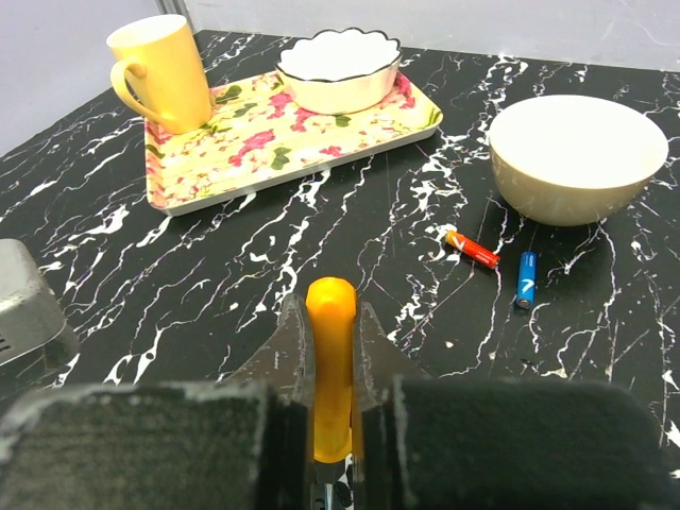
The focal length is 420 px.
Based on this photo, what's the distance between pixel (x=311, y=272) and pixel (x=339, y=227)? I need it in cm. Tell me briefly. Answer: Pixel (x=311, y=272) and pixel (x=339, y=227) are 5.1 cm apart.
how far pixel (x=187, y=355) from pixel (x=661, y=123)
I need it in cm. Tell me briefly. Answer: Measured in 3D, the distance from pixel (x=187, y=355) to pixel (x=661, y=123) is 46.5 cm.
Where along the depth axis is pixel (x=661, y=123), counting from the camera? I need it in cm. Tell me briefly. Answer: The camera is separated from pixel (x=661, y=123) by 39.0 cm.
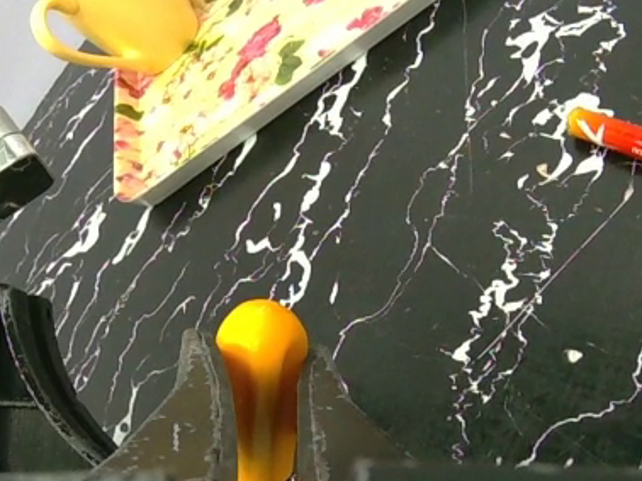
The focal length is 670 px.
Based on this photo, what's the distance between pixel (x=461, y=206) and pixel (x=243, y=169)? I need it in cm. Tell me briefly. Answer: Pixel (x=461, y=206) and pixel (x=243, y=169) are 14.3 cm apart.
how far pixel (x=566, y=373) from pixel (x=629, y=369)
I need it in cm. Tell me briefly. Answer: Measured in 3D, the distance from pixel (x=566, y=373) to pixel (x=629, y=369) is 1.8 cm.
Where along the depth axis is pixel (x=369, y=21), counting from the camera? I need it in cm. Tell me briefly. Answer: The camera is separated from pixel (x=369, y=21) by 37.0 cm.
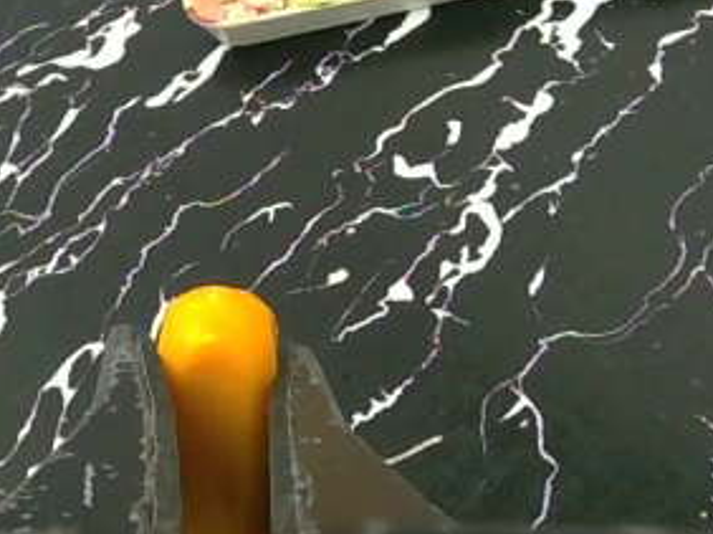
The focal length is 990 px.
Based on this photo, what's the distance between pixel (x=501, y=36) and pixel (x=13, y=41)? I need it in cm. Tell me briefly. Answer: Pixel (x=501, y=36) and pixel (x=13, y=41) are 21.6 cm apart.
how far pixel (x=653, y=110) from pixel (x=645, y=229)
I need it in cm. Tell me briefly. Answer: Measured in 3D, the distance from pixel (x=653, y=110) to pixel (x=645, y=229) is 5.0 cm.
Where along the depth axis is pixel (x=122, y=310), counting from the camera? I need it in cm. Tell me briefly. Answer: The camera is separated from pixel (x=122, y=310) by 31.6 cm.
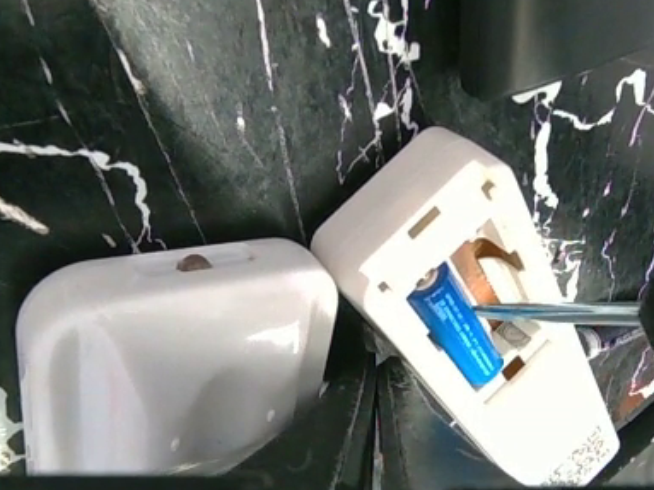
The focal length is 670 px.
Based on this photo, what's the distance between pixel (x=301, y=205) and pixel (x=205, y=7)? I need it in cm. Tell me briefly. Answer: Pixel (x=301, y=205) and pixel (x=205, y=7) are 3.8 cm apart.
how far pixel (x=583, y=227) from pixel (x=72, y=74)
I need it in cm. Tell me briefly. Answer: Measured in 3D, the distance from pixel (x=583, y=227) to pixel (x=72, y=74) is 13.1 cm.
Where along the depth axis is pixel (x=583, y=227), counting from the camera? I need it in cm. Tell me briefly. Answer: The camera is separated from pixel (x=583, y=227) by 17.2 cm.
